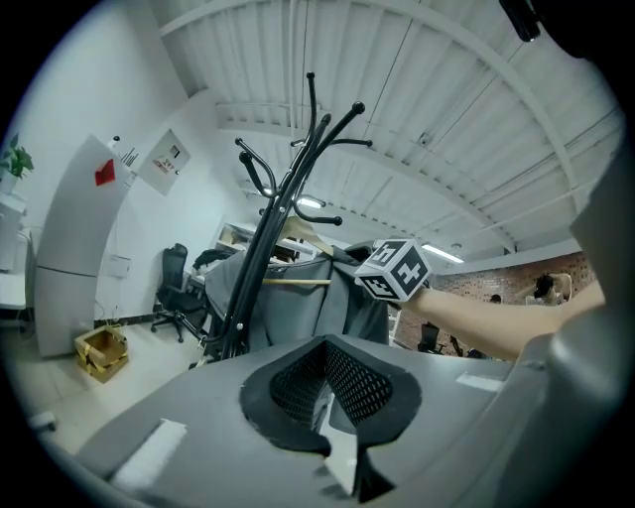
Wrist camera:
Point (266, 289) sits 321 mm from the camera.
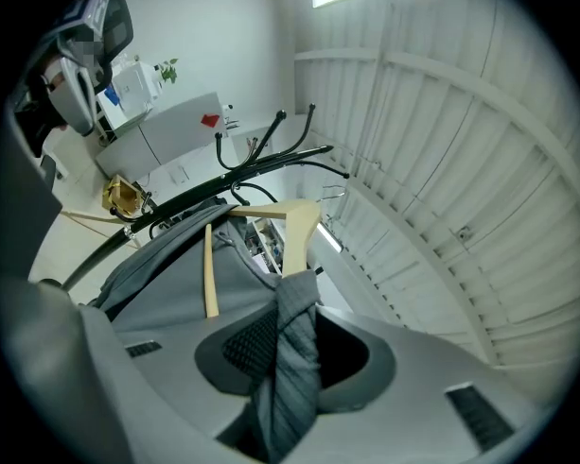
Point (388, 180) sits 1404 mm from the camera.
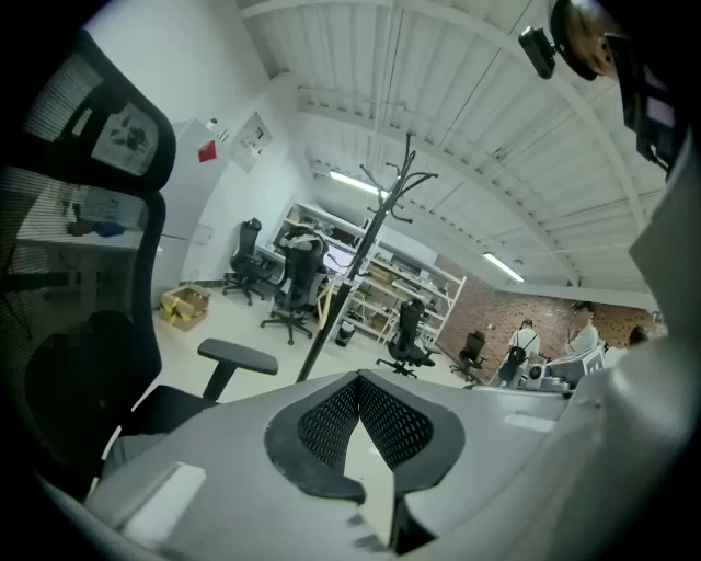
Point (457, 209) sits 2588 mm from the camera.
